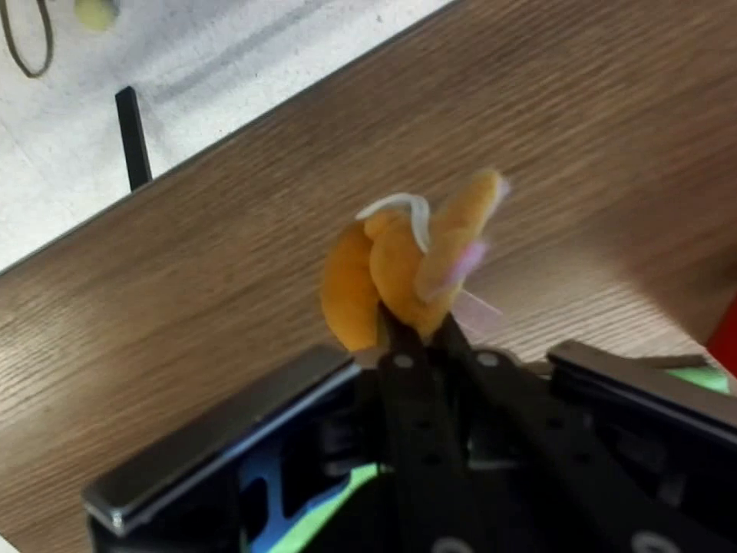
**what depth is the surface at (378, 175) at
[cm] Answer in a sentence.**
It's 24.9 centimetres away.

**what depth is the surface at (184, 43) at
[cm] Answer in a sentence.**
It's 83.2 centimetres away.

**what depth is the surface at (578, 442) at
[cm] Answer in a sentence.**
It's 9.6 centimetres away.

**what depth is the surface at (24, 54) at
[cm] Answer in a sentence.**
It's 80.9 centimetres away.

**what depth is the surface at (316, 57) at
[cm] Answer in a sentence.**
It's 87.0 centimetres away.

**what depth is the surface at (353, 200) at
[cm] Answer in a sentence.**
It's 25.3 centimetres away.

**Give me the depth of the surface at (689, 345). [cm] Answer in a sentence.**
That's 29.9 centimetres.

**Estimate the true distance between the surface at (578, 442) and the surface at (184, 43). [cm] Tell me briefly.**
88.5 centimetres

